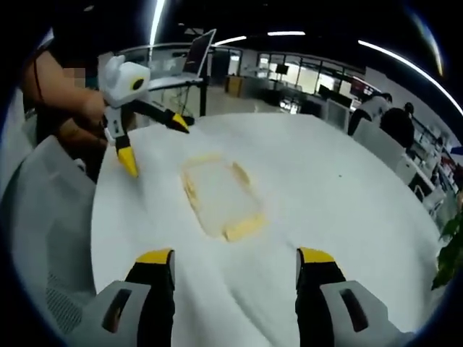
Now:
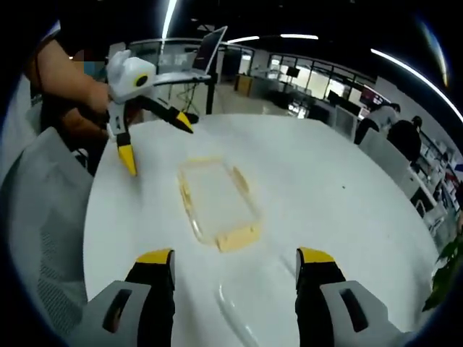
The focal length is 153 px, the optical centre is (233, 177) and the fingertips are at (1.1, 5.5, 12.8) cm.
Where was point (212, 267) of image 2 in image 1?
[220, 256]
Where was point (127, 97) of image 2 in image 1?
[124, 101]
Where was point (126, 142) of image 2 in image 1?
[126, 145]
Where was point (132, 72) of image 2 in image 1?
[128, 76]
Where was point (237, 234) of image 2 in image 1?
[242, 224]
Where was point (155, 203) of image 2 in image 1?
[157, 203]
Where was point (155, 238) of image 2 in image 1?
[161, 235]
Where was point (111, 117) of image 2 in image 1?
[108, 121]
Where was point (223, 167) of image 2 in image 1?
[223, 163]
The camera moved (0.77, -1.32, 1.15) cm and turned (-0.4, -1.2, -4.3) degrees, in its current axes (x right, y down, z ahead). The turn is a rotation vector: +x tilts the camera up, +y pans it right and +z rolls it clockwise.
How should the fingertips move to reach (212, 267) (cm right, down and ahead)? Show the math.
Match in image 1: (220, 256)
Lens distortion: too large to triangulate
Estimated depth ~ 17.4 cm
Right of the camera ~ -2.8 cm
Down from the camera ~ 11.6 cm
From the fingertips = (right, down, depth) - fingertips = (-2.8, 11.6, 17.4) - (1.1, 5.5, 12.8) = (-3.9, 6.1, 4.6) cm
Is that point where the fingertips would close? no
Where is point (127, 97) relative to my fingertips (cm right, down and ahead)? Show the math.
Match in image 1: (124, 101)
Lens distortion: too large to triangulate
Estimated depth ~ 17.9 cm
Right of the camera ~ -17.3 cm
Down from the camera ~ -13.2 cm
From the fingertips = (right, down, depth) - fingertips = (-17.3, -13.2, 17.9) - (1.1, 5.5, 12.8) = (-18.4, -18.7, 5.1) cm
Is that point where the fingertips would close? no
